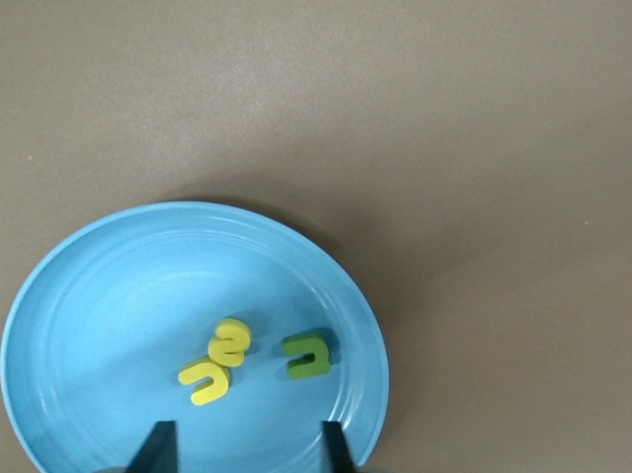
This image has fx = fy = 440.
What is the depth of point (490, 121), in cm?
21.1
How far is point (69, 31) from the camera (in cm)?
19.7
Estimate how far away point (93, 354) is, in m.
0.239
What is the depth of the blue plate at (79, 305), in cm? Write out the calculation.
True span ≈ 19.5 cm
Edges: (21, 288), (371, 452)
Span in the image = √((371 − 21)² + (452 − 288)²) = 387 px
Distance from the camera = focal length × true span / span in the image = 440 × 19.5 / 387 = 22.2 cm
